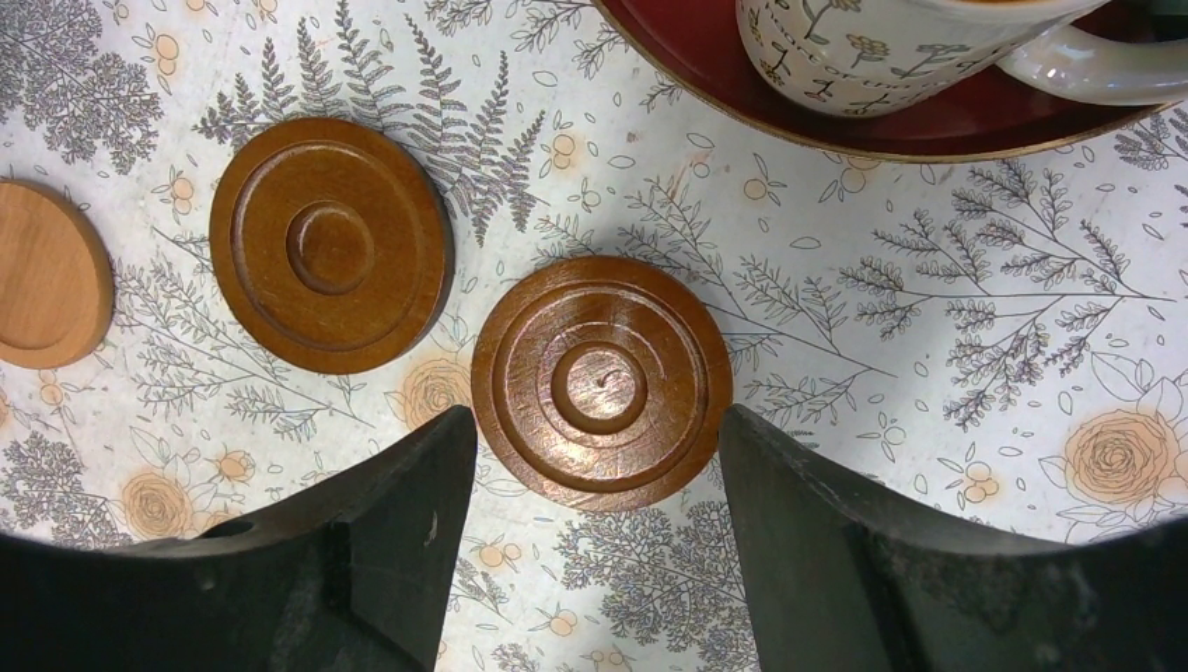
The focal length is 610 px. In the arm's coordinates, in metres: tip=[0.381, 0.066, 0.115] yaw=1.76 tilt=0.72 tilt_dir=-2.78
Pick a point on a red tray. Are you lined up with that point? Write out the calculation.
Red tray: at (992, 119)
Where the gripper would land if lowered vertically: (636, 345)
Error right in the picture ≈ 0.124 m
Error up in the picture ≈ 0.084 m
Picture right, in the arm's axes = (cos(yaw), sin(yaw)) = (cos(1.76), sin(1.76)) = (-0.188, 0.982)
Picture up, in the arm's axes = (-sin(yaw), cos(yaw)) = (-0.982, -0.188)
Move = error right × picture right + error up × picture up = 0.124 × (-0.188, 0.982) + 0.084 × (-0.982, -0.188) = (-0.106, 0.106) m
Goal = tip + move = (0.381, 0.066) + (-0.106, 0.106) = (0.275, 0.172) m
Distance to move = √((-0.106)² + 0.106²) = 0.150 m
Lined up (within 0.02 m)? 0.150 ≥ 0.02, so no
